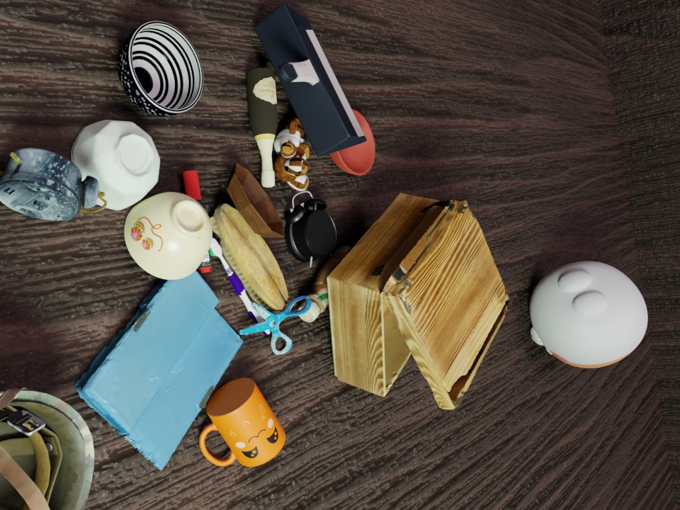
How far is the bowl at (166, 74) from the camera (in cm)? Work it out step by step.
Opposite edges: (159, 21), (159, 116)
Physical size ≈ 12.7 cm
Apparent size = 116 - 21 = 95 px
Focal length ≈ 650 px
Depth = focal length * physical size / apparent size = 650 * 12.7 / 95 = 86.9 cm
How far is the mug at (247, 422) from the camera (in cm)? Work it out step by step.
Opposite edges: (246, 377), (246, 467)
Physical size ≈ 12.5 cm
Apparent size = 467 - 377 = 90 px
Depth = focal length * physical size / apparent size = 650 * 12.5 / 90 = 90.3 cm
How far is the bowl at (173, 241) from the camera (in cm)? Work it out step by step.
Opposite edges: (123, 234), (212, 234)
Physical size ≈ 11.6 cm
Apparent size = 212 - 123 = 89 px
Depth = focal length * physical size / apparent size = 650 * 11.6 / 89 = 84.7 cm
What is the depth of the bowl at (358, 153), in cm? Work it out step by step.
Opposite edges: (367, 121), (343, 171)
Physical size ≈ 10.2 cm
Apparent size = sqrt((367 - 343)^2 + (171 - 121)^2) = 55 px
Depth = focal length * physical size / apparent size = 650 * 10.2 / 55 = 120.5 cm
